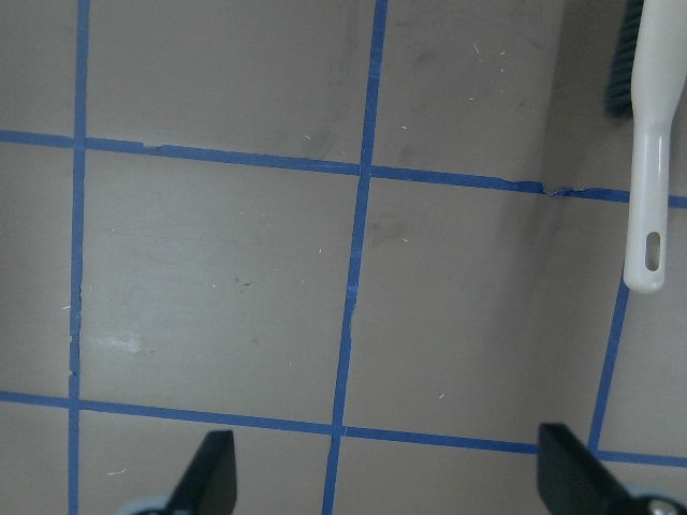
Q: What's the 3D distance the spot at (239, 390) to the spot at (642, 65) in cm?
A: 41.5
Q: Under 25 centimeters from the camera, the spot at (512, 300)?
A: No.
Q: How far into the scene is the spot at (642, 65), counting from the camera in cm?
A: 35.4
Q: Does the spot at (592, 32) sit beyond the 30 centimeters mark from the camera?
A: Yes.
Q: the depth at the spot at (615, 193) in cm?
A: 42.2
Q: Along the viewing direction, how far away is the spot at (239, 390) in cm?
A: 45.6
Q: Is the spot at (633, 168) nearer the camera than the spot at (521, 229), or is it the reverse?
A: spot at (633, 168)
